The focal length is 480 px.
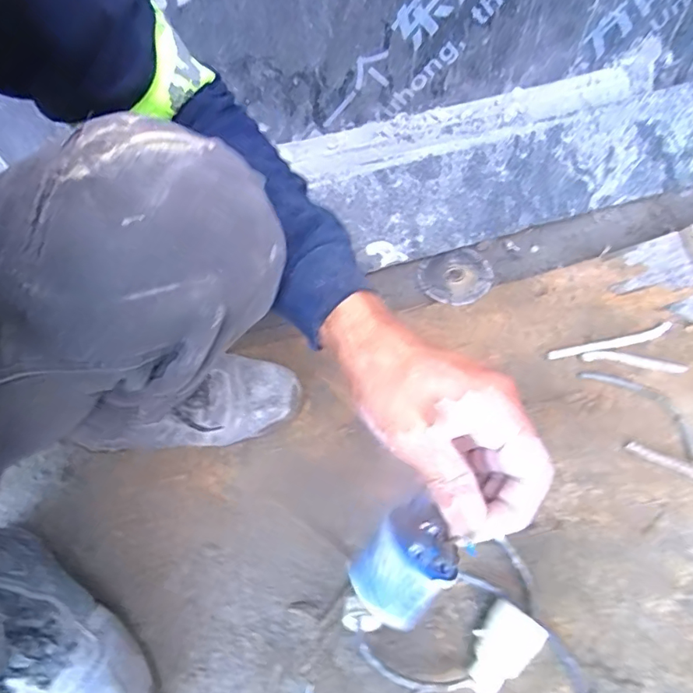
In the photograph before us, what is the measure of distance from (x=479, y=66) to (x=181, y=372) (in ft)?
2.160

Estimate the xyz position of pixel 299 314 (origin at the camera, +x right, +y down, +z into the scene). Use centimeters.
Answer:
(-3.1, -2.0, 30.8)

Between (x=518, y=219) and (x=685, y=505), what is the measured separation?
0.444 m

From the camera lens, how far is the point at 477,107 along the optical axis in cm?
71.8

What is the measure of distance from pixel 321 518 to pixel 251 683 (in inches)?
6.71

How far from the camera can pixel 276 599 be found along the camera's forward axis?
1.676 ft

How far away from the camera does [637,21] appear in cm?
69.5

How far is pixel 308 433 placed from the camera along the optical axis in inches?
24.03

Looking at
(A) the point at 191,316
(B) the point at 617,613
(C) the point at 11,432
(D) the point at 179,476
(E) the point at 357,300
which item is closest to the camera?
(A) the point at 191,316

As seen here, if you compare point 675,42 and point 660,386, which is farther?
point 675,42

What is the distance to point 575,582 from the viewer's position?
495 millimetres

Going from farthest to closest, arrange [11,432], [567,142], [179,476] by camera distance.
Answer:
1. [567,142]
2. [179,476]
3. [11,432]

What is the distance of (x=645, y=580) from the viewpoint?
1.607 feet

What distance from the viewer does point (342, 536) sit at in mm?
539

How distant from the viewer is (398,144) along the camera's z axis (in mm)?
686

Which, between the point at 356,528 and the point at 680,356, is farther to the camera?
the point at 680,356

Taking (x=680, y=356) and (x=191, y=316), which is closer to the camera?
(x=191, y=316)

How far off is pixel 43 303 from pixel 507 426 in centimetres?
23.2

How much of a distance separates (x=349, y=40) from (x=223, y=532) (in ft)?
2.034

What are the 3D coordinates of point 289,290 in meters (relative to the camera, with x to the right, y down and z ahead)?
(-0.037, -0.036, 0.304)

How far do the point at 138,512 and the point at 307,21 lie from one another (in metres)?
0.618

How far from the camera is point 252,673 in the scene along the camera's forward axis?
479 mm

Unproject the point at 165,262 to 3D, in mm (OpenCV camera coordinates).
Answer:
(-76, -35, 200)
